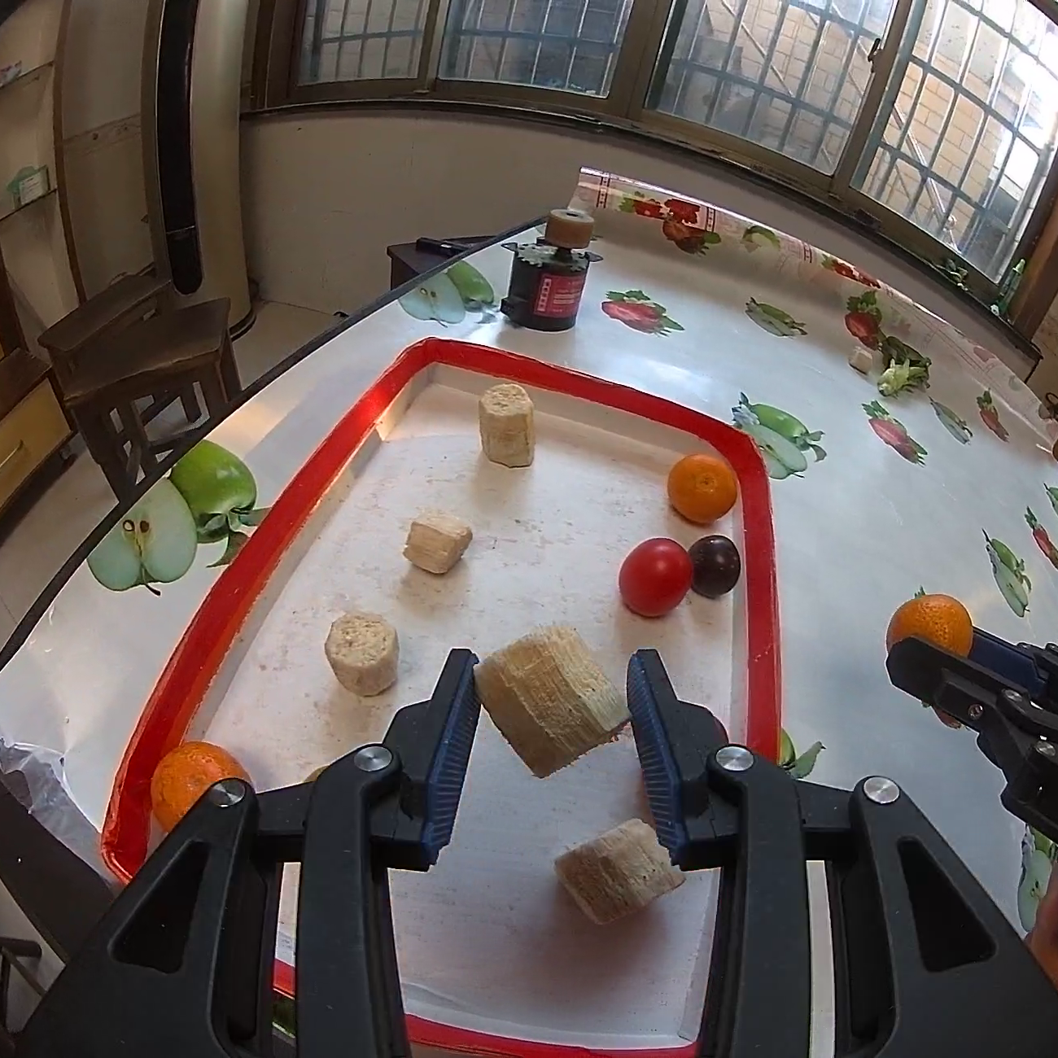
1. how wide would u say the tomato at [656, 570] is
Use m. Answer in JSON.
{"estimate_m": 0.033}
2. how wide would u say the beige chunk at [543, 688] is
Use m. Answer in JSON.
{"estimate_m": 0.027}
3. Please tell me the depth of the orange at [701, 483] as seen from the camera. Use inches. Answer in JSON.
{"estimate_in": 9.4}
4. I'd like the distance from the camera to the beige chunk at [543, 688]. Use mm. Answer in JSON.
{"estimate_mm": 105}
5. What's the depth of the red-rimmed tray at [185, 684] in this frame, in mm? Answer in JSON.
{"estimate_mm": 133}
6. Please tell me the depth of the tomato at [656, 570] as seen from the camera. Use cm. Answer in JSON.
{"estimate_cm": 19.7}
